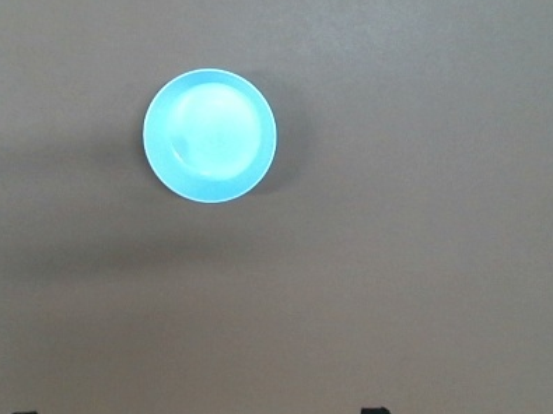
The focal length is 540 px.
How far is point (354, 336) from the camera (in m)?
0.579
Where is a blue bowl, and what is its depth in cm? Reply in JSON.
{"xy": [207, 136], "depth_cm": 52.7}
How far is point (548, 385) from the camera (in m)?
0.584
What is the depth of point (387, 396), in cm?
59.6
